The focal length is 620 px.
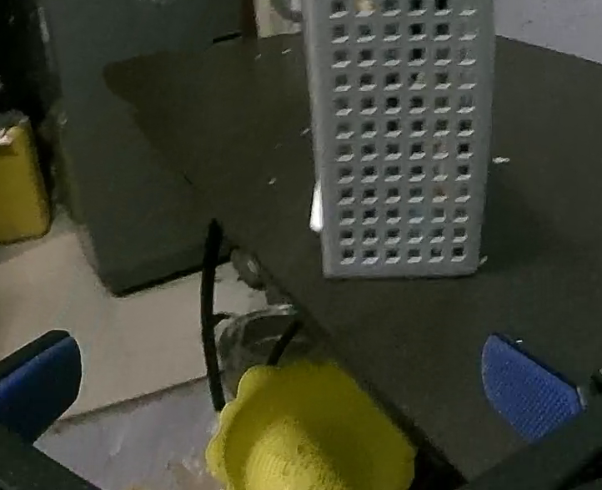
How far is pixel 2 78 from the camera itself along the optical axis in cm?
174.7

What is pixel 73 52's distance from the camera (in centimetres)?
126.8

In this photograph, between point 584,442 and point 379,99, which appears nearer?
point 584,442

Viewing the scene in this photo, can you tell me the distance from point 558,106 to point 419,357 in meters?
0.361

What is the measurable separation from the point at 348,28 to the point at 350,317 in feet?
0.395

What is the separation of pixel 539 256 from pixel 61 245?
1.716 m

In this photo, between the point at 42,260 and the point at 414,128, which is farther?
the point at 42,260

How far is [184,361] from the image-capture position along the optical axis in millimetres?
1321

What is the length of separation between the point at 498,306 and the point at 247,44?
2.004 feet

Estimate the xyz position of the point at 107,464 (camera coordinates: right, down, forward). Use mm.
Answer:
(-353, 412, 1075)

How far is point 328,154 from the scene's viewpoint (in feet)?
0.865

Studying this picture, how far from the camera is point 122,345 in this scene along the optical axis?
1372 mm

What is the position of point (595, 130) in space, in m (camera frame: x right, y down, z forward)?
(0.234, -0.086, 0.452)

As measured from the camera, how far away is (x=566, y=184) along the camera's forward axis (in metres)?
0.372

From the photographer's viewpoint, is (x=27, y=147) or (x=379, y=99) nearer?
(x=379, y=99)

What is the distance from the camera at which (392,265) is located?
28.9 cm

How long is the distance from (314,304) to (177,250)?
4.337 ft

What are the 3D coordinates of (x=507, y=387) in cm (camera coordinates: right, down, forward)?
(4.6, 3.2, 13.2)

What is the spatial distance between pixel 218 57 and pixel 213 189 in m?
0.390

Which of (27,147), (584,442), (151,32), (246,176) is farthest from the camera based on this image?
(27,147)

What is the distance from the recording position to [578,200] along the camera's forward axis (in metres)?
0.350

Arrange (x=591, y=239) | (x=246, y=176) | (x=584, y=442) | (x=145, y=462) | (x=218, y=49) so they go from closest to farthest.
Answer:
1. (x=584, y=442)
2. (x=591, y=239)
3. (x=246, y=176)
4. (x=218, y=49)
5. (x=145, y=462)

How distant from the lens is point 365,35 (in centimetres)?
23.8
